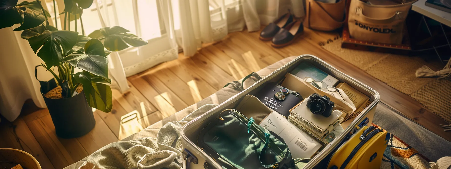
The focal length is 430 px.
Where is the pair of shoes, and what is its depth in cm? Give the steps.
Location: (282, 31)
Edge pixels: (260, 39), (301, 23)
Size in pixels = √((301 - 260)² + (39 - 23)²) = 44 px
True size ≈ 28.9 cm
Distance = focal length × true size / size in pixels = 430 × 28.9 / 44 = 282.4 cm
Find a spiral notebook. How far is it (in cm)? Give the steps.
Location: (314, 118)
Edge pixels: (290, 111), (337, 123)
Size in pixels = √((337 - 290)² + (123 - 111)²) = 49 px
True size ≈ 17.1 cm
Distance = focal length × true size / size in pixels = 430 × 17.1 / 49 = 150.1 cm
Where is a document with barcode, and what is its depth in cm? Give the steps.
Location: (291, 136)
Edge pixels: (266, 116), (314, 153)
Size in pixels = √((314 - 266)² + (153 - 116)²) = 61 px
True size ≈ 21.8 cm
Distance = focal length × true size / size in pixels = 430 × 21.8 / 61 = 153.7 cm
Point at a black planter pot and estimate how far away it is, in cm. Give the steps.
Location: (71, 116)
Edge pixels: (43, 96), (92, 129)
Size in pixels = √((92 - 43)² + (129 - 96)²) = 59 px
True size ≈ 27.1 cm
Distance = focal length × true size / size in pixels = 430 × 27.1 / 59 = 197.5 cm
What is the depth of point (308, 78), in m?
1.744
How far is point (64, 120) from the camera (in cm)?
196.2
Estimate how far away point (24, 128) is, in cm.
210.0
